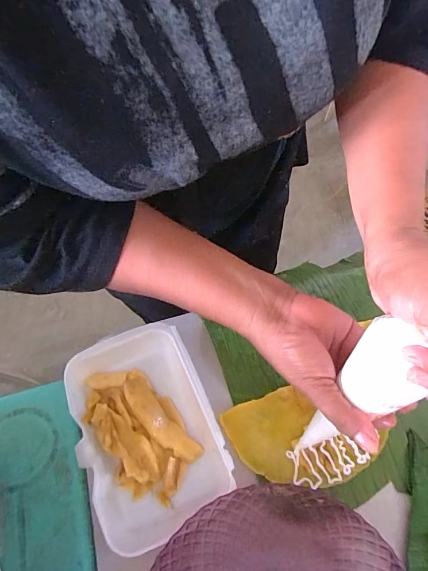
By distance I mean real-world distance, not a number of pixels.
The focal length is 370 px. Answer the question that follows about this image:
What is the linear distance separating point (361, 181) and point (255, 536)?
0.30m

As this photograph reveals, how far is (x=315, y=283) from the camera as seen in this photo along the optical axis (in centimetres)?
42.6

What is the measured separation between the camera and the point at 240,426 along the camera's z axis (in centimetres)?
34.3

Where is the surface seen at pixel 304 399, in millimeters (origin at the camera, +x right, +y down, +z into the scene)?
(89, 112, 349)

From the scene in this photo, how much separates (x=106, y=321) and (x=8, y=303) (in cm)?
32.9

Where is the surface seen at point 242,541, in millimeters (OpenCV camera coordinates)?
(23, 209, 291)

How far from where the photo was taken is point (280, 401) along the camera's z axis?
353 mm

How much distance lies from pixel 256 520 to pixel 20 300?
1.21 m

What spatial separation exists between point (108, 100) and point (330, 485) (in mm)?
336

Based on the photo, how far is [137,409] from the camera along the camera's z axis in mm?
341

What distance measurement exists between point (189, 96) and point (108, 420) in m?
0.27

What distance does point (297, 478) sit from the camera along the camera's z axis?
320 millimetres

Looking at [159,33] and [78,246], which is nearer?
[159,33]

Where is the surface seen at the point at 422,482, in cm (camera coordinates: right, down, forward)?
(18.8, 17.7, 31.2)

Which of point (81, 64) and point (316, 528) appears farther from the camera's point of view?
point (316, 528)

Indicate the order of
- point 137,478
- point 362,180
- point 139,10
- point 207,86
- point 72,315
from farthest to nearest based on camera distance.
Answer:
point 72,315 > point 137,478 > point 362,180 > point 207,86 > point 139,10

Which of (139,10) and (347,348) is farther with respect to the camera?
(347,348)

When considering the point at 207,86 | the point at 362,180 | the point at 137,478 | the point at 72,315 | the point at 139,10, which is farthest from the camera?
the point at 72,315

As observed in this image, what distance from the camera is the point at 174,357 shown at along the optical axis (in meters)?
0.37

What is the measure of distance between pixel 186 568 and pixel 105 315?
1069 millimetres

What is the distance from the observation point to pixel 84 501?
327 millimetres

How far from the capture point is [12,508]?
12.71 inches

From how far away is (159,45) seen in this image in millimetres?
174
